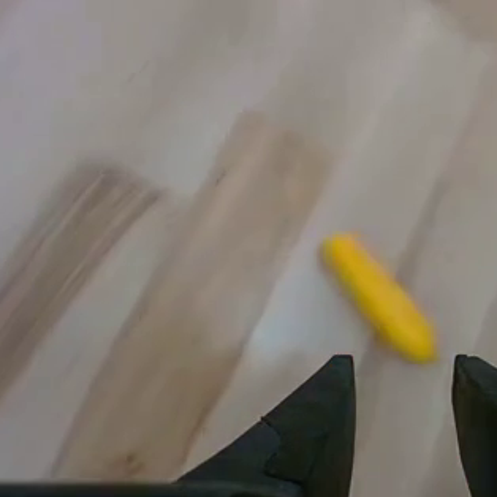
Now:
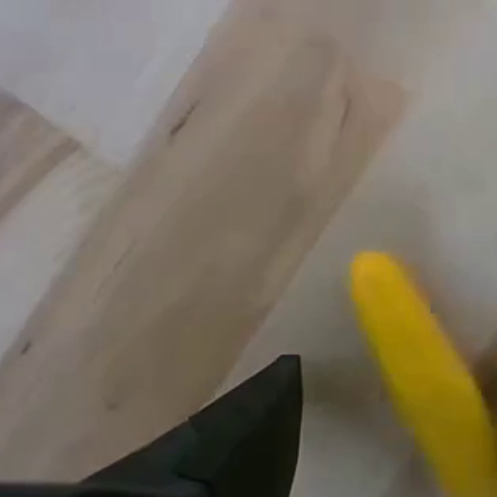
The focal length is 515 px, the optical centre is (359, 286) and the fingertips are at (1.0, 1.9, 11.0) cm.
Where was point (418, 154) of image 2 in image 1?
[346, 188]
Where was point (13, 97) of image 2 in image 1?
[121, 165]
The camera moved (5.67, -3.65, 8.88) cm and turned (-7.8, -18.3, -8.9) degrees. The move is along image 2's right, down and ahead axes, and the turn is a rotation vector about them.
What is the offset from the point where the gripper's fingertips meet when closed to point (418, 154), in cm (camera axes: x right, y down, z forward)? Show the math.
Match in image 1: (346, 188)
Lens distortion: small
With the camera's turn undone = (346, 188) rotated by (7.8, 18.3, 8.9) degrees = (540, 118)
Parallax in x = 540 - 418 = 122 px
Pixels from centre = 540 - 359 = 181 px
Depth = (focal length × move right - pixels from centre × move ahead) / parallax = (515 × 5.67 - 181 × 8.88) / 122 = (2920.05 - 1607.28) / 122 = 1312.77 / 122 = 10.8 cm
Right of the camera = (x - centre x) × depth / focal length = (418 - 359) × 10.8 / 515 = 1.2 cm
Down from the camera = (y - centre y) × depth / focal length = (154 - 286) × 10.8 / 515 = -2.8 cm
From the fingertips = (right, down, depth) - fingertips = (1.2, -2.8, 10.8) - (1.0, 1.9, 11.0) = (0.2, -4.7, -0.2) cm
Between the fingers? no
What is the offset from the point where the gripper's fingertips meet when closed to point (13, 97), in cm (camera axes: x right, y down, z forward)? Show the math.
Match in image 1: (121, 165)
Lens distortion: small
With the camera's turn undone = (121, 165) rotated by (7.8, 18.3, 8.9) degrees = (319, 79)
Parallax in x = 319 - 13 = 306 px
Pixels from centre = 319 - 359 = -40 px
Depth = (focal length × move right - pixels from centre × move ahead) / parallax = (515 × 5.67 - (-40) × 8.88) / 306 = (2920.05 - (-355.2)) / 306 = 3275.25 / 306 = 10.7 cm
Right of the camera = (x - centre x) × depth / focal length = (13 - 359) × 10.7 / 515 = -7.2 cm
Down from the camera = (y - centre y) × depth / focal length = (97 - 286) × 10.7 / 515 = -3.9 cm
From the fingertips = (right, down, depth) - fingertips = (-7.2, -3.9, 10.7) - (1.0, 1.9, 11.0) = (-8.2, -5.8, -0.3) cm
Between the fingers? no
